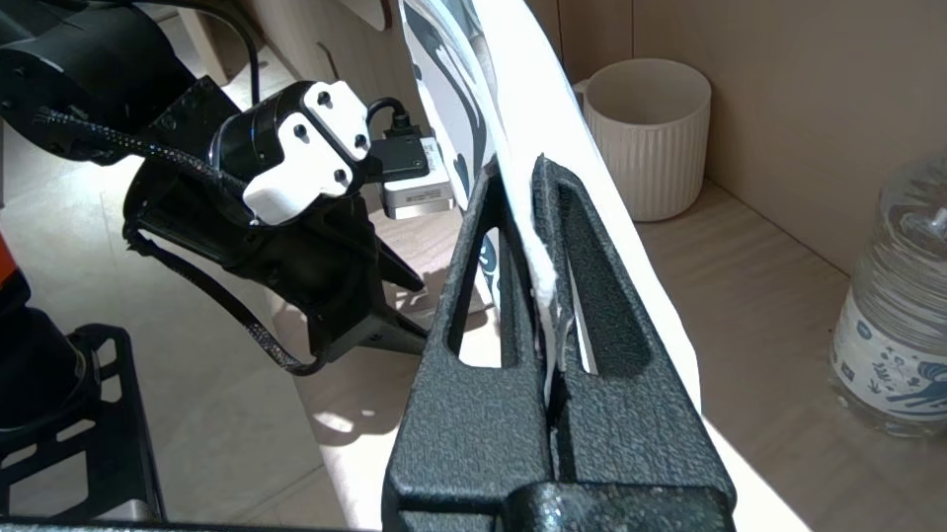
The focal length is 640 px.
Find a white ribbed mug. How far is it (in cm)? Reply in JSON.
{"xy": [647, 94], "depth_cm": 50.2}
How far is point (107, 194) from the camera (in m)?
2.14
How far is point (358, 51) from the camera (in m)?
1.51
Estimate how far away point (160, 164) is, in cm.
29.9
